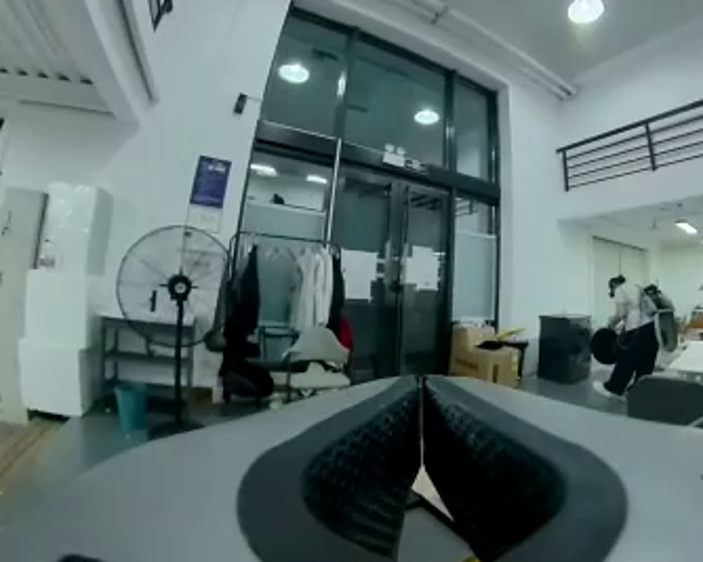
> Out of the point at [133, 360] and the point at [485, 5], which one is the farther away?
point at [485, 5]
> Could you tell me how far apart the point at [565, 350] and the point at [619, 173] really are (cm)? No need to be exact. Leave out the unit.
305
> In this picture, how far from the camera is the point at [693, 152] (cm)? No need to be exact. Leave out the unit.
268
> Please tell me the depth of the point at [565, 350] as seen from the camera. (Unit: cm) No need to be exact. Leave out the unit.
381
